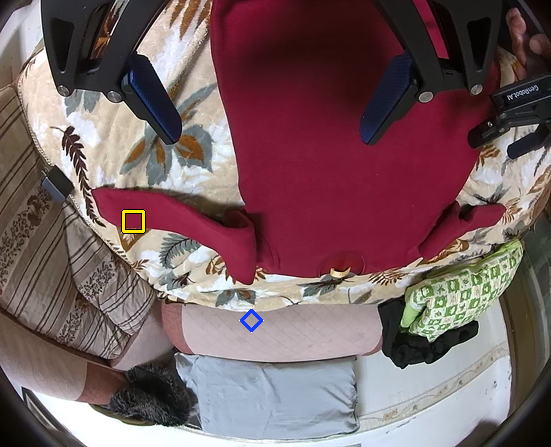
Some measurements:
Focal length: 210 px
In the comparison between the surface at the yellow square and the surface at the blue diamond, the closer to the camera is the surface at the yellow square.
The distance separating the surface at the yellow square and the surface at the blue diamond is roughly 42.0 cm.
